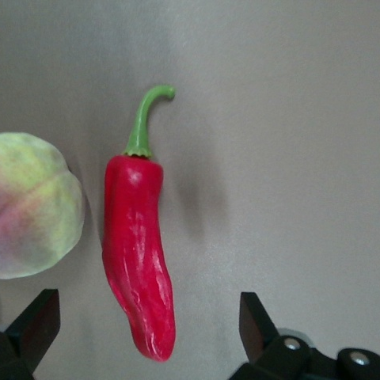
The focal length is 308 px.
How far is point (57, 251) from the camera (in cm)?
15.6
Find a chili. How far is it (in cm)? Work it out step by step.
Pixel: (137, 254)
Edges: (138, 108), (139, 351)
Apparent size = √((139 − 138)² + (351 − 108)²) = 243 px
Physical size ≈ 14.1 cm
Depth = focal length × physical size ÷ apparent size = 308 × 14.1 ÷ 243 = 17.9 cm
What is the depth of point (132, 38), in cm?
18.7
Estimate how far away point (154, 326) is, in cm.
17.0
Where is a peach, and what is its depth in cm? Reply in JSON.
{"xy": [1, 205], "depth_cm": 13.3}
